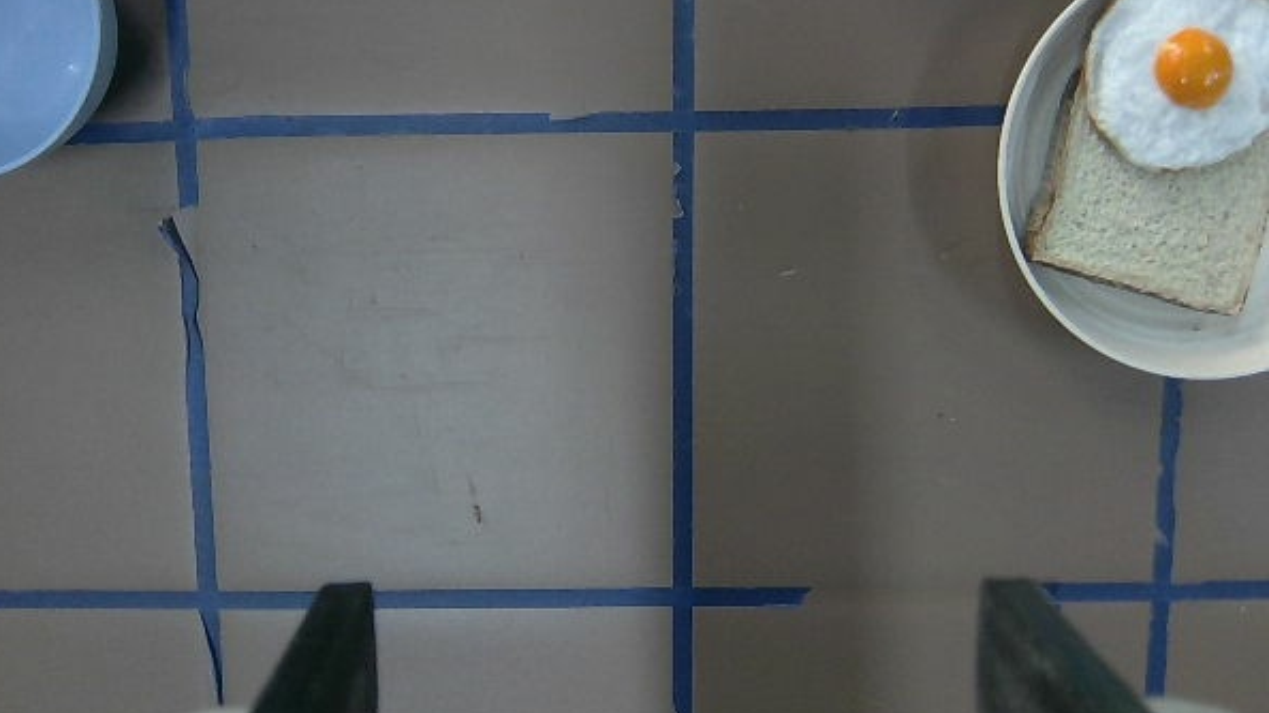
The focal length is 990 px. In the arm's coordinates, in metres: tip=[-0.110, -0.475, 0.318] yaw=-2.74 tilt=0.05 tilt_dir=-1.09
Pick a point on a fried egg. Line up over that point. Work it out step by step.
Fried egg: pixel (1176, 60)
Where the gripper would land: (624, 326)
Error right in the picture ≈ 0.244 m
Error up in the picture ≈ 0.119 m
Picture right, in the arm's axes = (cos(yaw), sin(yaw)) = (cos(-2.74), sin(-2.74)) = (-0.920, -0.391)
Picture up, in the arm's axes = (-sin(yaw), cos(yaw)) = (0.391, -0.920)
Move = error right × picture right + error up × picture up = 0.244 × (-0.920, -0.391) + 0.119 × (0.391, -0.920) = (-0.178, -0.205) m
Target = tip + move = (-0.110, -0.475) + (-0.178, -0.205) = (-0.288, -0.680) m
Distance to move = √((-0.178)² + (-0.205)²) = 0.271 m
Lined up before moving (within 0.02 m)? 0.271 ≥ 0.02, so no
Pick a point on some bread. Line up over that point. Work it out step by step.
Bread: pixel (1176, 235)
Where the gripper would land: (624, 326)
Error right in the picture ≈ 0.254 m
Error up in the picture ≈ 0.041 m
Picture right, in the arm's axes = (cos(yaw), sin(yaw)) = (cos(-2.74), sin(-2.74)) = (-0.920, -0.391)
Picture up, in the arm's axes = (-sin(yaw), cos(yaw)) = (0.391, -0.920)
Move = error right × picture right + error up × picture up = 0.254 × (-0.920, -0.391) + 0.041 × (0.391, -0.920) = (-0.218, -0.137) m
Target = tip + move = (-0.110, -0.475) + (-0.218, -0.137) = (-0.328, -0.612) m
Distance to move = √((-0.218)² + (-0.137)²) = 0.257 m
Lined up before moving (within 0.02 m)? 0.257 ≥ 0.02, so no
